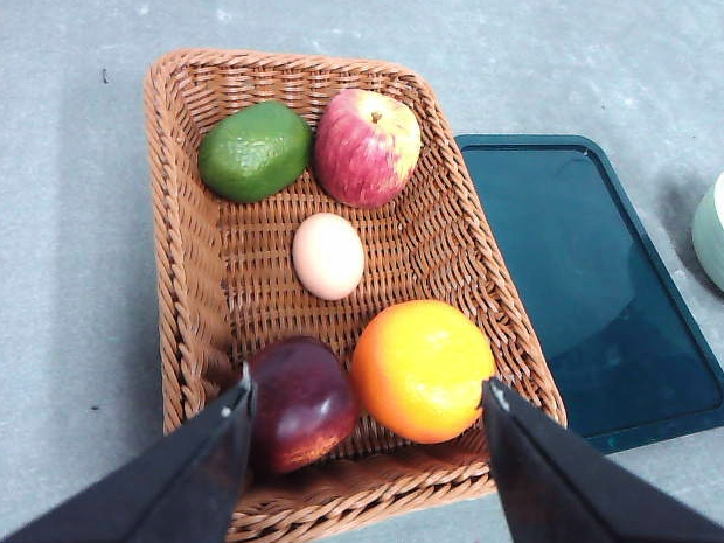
### Estimate the true distance between the orange @ (423, 370) and the red-yellow apple @ (368, 146). I need it in inches.
5.7

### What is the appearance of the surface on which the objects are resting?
The objects are resting on a gray surface with a slightly mottled appearance.

### What's the camera depth reading for the red-yellow apple @ (368, 146) (inches)?
13.0

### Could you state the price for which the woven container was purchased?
The purchase price of the woven container cannot be determined from the photo.

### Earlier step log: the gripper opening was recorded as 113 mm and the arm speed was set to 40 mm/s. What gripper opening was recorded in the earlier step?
The recorded gripper opening was 113 mm.

### With the shallow brown woven wicker basket @ (178, 280) as zero, what's the depth of the green avocado-like fruit @ (255, 150) (inches)?
2.3

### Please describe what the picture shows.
The picture shows a brown woven basket holding a green fruit, a red and yellow apple, a pale egg, a dark red fruit and an orange, with a dark teal tray beside it, part of a pale green object at the right edge, and two dark gripper fingers in the foreground.

